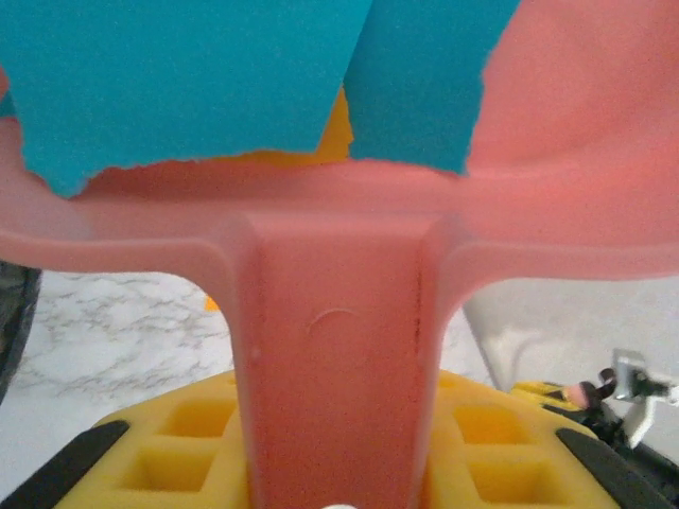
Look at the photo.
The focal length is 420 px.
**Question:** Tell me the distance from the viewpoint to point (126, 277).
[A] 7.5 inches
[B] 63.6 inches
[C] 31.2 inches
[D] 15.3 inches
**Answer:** D

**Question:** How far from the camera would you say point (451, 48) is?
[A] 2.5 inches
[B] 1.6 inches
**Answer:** A

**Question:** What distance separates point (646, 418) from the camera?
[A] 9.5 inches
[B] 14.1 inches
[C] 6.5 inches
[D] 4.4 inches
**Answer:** B

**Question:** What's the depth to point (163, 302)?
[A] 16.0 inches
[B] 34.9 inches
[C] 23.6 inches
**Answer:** A

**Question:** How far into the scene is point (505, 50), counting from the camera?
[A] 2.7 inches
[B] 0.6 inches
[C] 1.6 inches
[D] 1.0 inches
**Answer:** A

